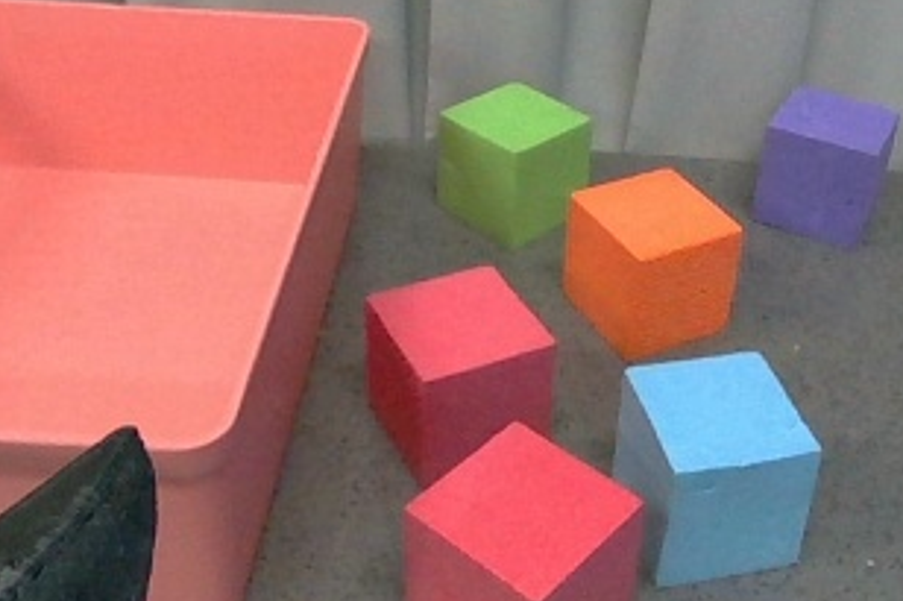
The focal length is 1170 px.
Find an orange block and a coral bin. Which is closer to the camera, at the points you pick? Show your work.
Orange block: at (655, 256), depth ≈ 53.0 cm
Coral bin: at (42, 227), depth ≈ 62.1 cm
Depths: 53.0 < 62.1
Answer: orange block
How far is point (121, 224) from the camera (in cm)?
62.8
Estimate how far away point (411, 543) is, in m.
0.403
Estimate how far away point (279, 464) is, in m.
0.473
